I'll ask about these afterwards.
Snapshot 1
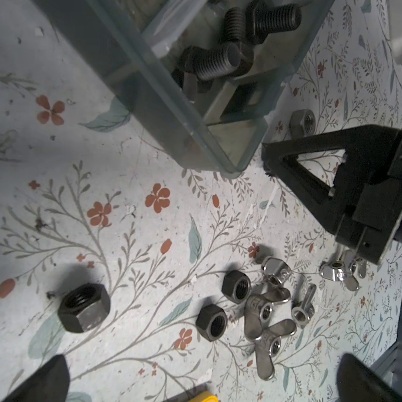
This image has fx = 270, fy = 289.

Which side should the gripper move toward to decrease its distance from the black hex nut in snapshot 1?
left
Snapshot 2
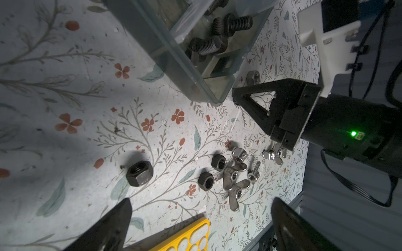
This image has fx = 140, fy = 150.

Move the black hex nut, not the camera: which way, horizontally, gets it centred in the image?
right
